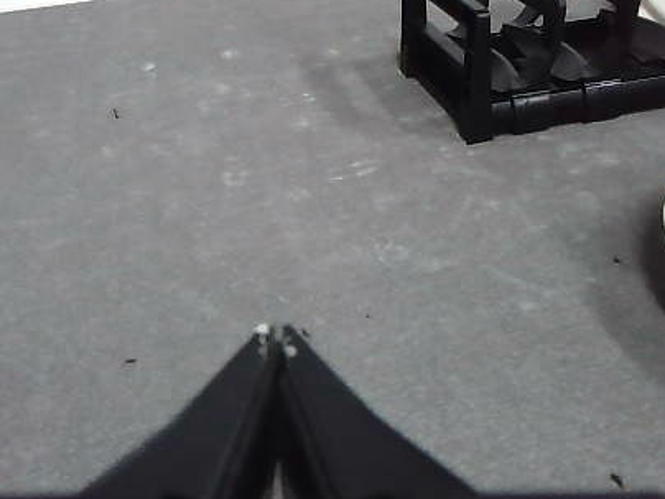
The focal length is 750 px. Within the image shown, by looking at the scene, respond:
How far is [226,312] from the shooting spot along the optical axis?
1.062 ft

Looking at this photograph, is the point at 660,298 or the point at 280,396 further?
the point at 660,298

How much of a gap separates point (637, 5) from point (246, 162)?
25.5cm

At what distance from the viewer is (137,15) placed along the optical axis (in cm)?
64.6

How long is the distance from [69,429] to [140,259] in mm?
102

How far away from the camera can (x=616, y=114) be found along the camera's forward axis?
458 millimetres

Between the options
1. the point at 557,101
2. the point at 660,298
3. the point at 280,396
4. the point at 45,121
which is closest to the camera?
the point at 280,396

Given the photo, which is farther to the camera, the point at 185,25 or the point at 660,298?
the point at 185,25

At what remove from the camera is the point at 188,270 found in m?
0.348

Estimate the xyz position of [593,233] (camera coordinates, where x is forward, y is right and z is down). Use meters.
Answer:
(0.365, 0.123, -0.008)

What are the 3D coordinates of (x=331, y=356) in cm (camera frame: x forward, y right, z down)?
(30.2, -0.1, 4.3)

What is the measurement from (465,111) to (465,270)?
0.429 feet

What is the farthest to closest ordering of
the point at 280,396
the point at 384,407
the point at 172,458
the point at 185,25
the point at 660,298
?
the point at 185,25 > the point at 660,298 > the point at 384,407 > the point at 280,396 > the point at 172,458

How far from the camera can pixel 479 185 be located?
15.77 inches

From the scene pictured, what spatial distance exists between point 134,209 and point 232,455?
0.320 metres

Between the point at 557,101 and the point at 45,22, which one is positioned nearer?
the point at 557,101

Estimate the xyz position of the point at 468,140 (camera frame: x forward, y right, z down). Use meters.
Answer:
(0.440, 0.079, -0.064)

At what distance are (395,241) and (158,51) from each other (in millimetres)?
307

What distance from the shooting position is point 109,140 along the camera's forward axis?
1.489ft

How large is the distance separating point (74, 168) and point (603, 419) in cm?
30.6

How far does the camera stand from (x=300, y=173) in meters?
0.417

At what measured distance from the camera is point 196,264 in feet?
1.152

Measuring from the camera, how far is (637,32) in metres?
0.516
